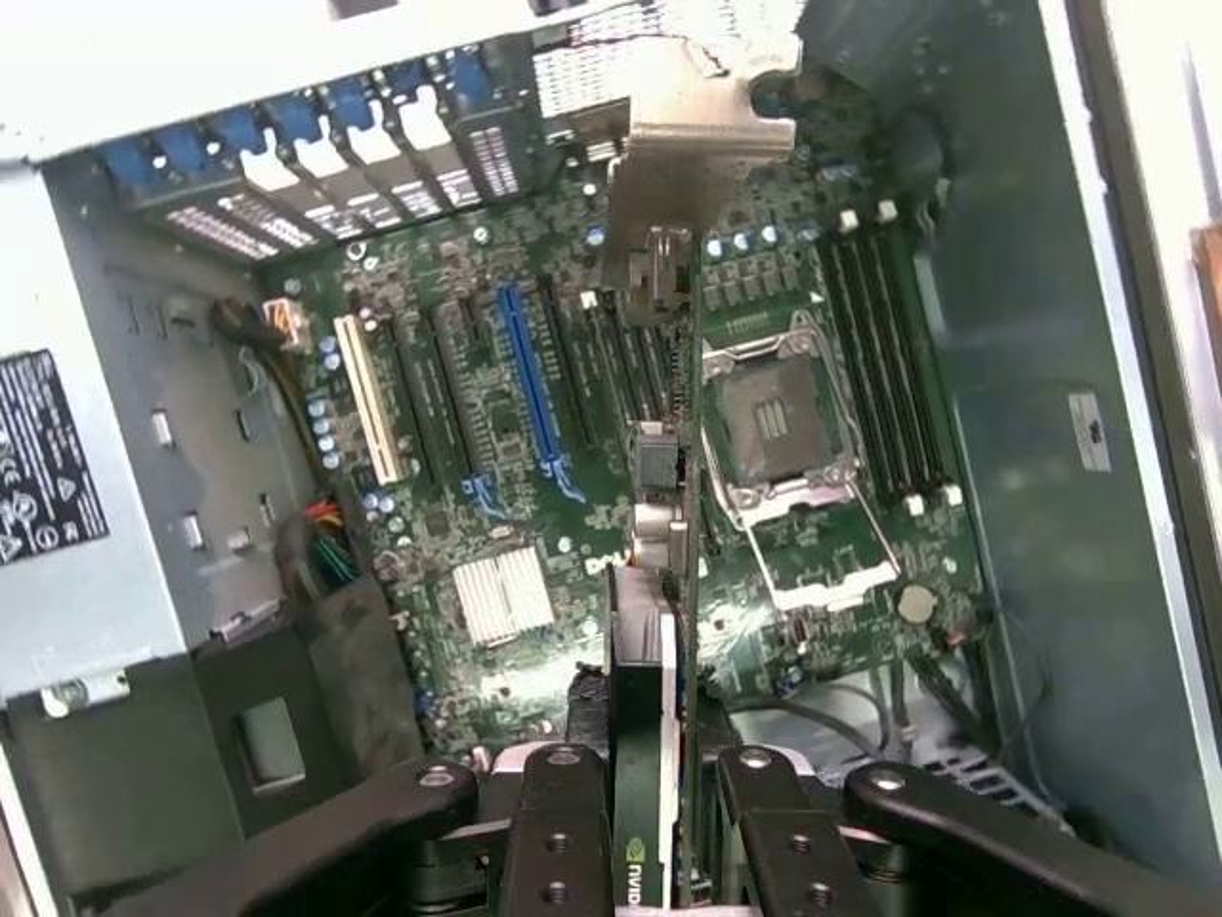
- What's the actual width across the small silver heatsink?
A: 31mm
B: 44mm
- B
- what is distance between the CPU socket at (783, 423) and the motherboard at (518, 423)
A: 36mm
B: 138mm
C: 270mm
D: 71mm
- B
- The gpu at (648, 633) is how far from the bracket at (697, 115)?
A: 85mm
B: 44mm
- A
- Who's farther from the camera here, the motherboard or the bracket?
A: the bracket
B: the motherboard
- B
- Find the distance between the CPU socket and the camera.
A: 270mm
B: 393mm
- B
